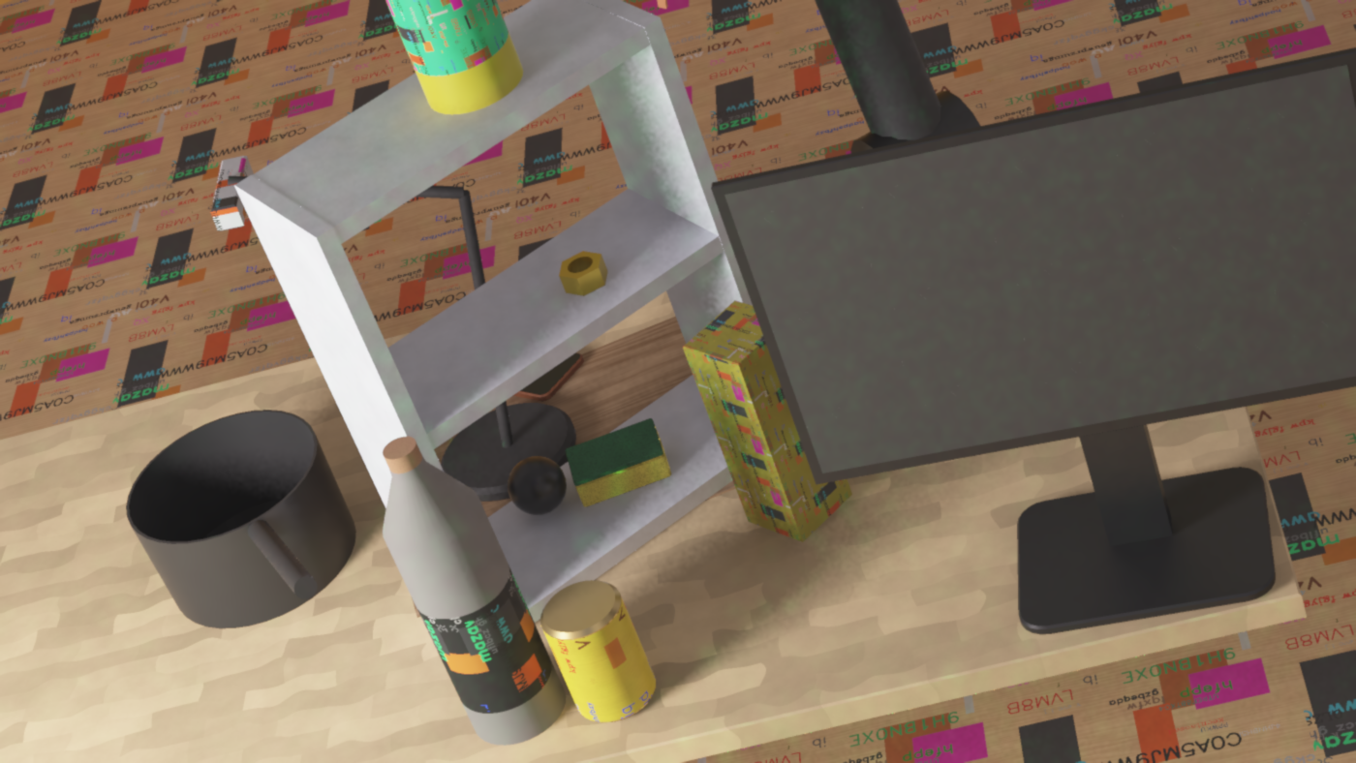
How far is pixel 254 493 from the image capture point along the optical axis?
9.676ft

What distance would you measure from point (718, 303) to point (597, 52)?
333mm

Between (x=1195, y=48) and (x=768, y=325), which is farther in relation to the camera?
(x=1195, y=48)

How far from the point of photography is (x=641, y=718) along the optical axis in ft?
8.288

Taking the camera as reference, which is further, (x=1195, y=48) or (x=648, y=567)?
(x=1195, y=48)

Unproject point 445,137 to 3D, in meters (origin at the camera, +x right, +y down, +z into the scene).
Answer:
(-0.200, -0.209, 2.463)

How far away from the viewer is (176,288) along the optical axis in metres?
4.633

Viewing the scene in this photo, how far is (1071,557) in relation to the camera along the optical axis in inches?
98.77

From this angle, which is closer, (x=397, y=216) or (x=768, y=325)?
(x=768, y=325)

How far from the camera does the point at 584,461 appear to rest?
276.2 centimetres

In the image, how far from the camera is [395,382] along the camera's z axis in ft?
8.169

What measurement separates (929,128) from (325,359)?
612 mm

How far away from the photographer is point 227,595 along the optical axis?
9.124 feet

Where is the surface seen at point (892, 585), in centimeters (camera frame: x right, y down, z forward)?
(19.1, 18.2, 256.6)

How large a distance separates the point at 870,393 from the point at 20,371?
2.475m

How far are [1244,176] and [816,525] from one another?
0.593 metres

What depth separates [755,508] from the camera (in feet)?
8.773
